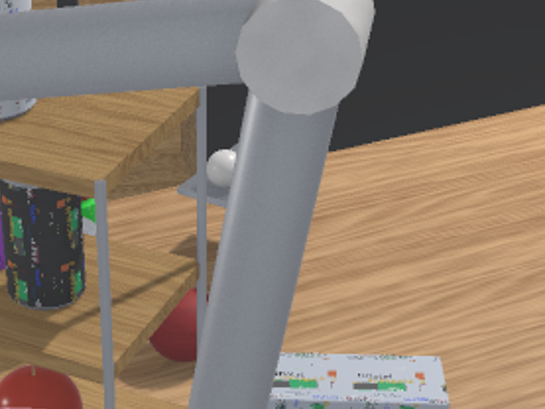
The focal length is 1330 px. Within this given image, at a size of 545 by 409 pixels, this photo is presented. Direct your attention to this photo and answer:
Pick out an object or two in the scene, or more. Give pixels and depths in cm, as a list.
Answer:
- can (42,244): 104.5 cm

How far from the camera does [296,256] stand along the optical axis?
25.51 inches

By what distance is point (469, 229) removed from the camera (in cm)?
157.7

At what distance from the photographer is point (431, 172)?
66.91 inches

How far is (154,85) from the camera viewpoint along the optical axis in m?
0.61
